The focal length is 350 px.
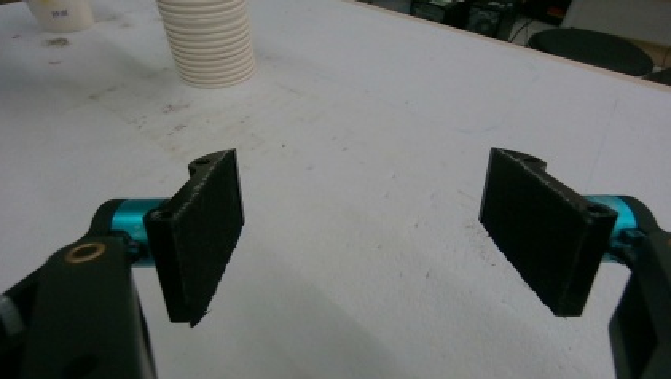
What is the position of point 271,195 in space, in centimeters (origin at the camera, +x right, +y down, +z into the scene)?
(-3.9, 0.3, 21.4)

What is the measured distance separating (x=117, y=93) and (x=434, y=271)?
29.6 cm

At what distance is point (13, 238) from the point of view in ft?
0.609

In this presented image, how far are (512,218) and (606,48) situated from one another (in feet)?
3.868

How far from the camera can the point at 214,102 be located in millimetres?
291

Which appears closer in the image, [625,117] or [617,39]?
[625,117]

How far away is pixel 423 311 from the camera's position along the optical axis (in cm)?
16.2

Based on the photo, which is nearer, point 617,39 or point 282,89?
point 282,89

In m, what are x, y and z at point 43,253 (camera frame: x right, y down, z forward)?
(-0.152, 0.034, 0.178)

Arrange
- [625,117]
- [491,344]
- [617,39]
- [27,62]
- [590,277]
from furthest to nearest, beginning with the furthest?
[617,39] > [27,62] > [625,117] > [491,344] > [590,277]

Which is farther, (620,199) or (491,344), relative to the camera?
(491,344)

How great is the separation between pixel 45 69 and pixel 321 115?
0.896 feet

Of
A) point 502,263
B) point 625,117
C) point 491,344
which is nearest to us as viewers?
point 491,344

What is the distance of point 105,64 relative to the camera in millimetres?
336

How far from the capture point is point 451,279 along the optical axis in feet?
0.575

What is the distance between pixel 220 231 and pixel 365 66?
29.4cm

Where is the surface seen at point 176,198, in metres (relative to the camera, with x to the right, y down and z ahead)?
(-0.037, 0.002, 0.079)

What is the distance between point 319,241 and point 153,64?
0.273 meters

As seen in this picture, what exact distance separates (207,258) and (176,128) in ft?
0.685

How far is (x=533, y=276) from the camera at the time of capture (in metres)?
0.089

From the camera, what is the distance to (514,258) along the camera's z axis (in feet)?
0.318

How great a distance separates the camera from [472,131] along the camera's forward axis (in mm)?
270

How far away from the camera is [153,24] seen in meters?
0.415
